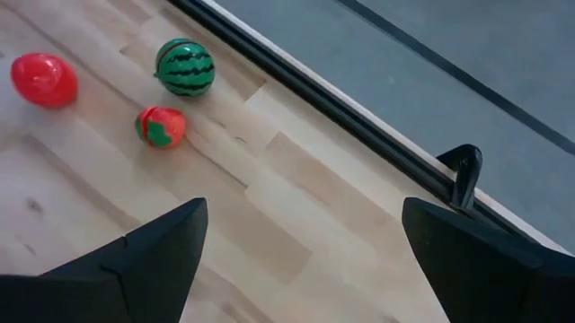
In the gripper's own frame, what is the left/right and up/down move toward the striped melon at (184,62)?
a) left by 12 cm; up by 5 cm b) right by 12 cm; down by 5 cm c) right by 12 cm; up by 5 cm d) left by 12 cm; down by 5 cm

a

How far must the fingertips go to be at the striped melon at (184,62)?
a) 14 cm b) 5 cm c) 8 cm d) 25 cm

d

